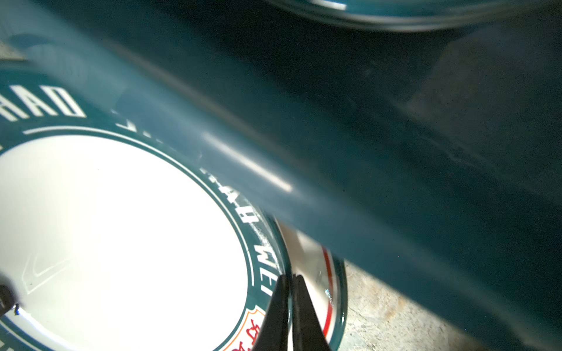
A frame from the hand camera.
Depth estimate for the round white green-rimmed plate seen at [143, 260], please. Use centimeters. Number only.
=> 11.4
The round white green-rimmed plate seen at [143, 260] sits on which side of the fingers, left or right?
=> left
